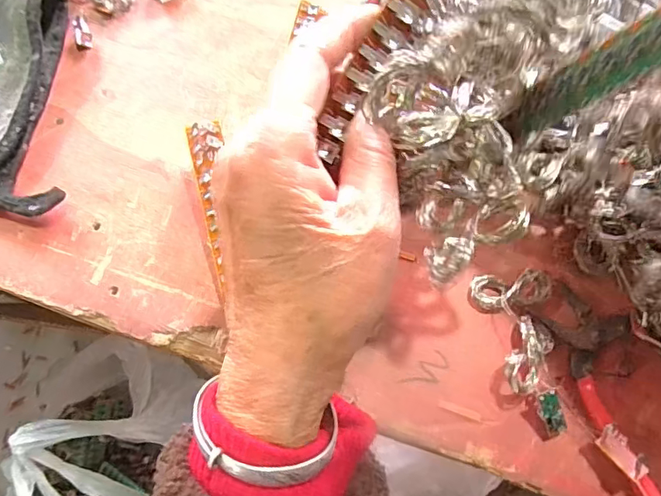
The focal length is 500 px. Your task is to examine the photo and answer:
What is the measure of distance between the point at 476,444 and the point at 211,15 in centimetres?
35.7

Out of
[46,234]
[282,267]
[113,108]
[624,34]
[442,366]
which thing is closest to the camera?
[282,267]

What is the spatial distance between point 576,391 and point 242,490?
184mm

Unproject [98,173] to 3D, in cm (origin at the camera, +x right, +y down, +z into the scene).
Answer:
(-15.2, -4.8, 32.3)

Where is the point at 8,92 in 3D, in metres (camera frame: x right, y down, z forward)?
(-0.223, -0.107, 0.342)

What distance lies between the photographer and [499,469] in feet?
0.815

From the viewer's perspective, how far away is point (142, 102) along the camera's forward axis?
0.356 meters

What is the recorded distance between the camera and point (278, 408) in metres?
0.168

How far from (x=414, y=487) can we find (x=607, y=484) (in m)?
0.426

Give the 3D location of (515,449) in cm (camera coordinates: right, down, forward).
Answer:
(9.2, 10.0, 25.2)

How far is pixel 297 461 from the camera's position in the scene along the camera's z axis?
0.569 ft

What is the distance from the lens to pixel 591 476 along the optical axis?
0.814ft

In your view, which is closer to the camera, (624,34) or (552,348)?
(624,34)

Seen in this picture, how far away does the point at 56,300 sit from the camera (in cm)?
28.2

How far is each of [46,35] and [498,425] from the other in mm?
401

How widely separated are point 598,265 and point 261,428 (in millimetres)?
219

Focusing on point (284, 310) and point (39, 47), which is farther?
point (39, 47)

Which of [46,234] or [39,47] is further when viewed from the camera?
[39,47]

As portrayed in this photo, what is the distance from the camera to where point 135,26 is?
15.43 inches

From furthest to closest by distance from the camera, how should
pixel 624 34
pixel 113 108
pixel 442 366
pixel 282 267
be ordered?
pixel 113 108 → pixel 442 366 → pixel 624 34 → pixel 282 267

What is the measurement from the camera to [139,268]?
292 millimetres

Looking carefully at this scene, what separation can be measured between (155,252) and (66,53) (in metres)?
0.194

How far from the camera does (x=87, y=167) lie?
12.84 inches
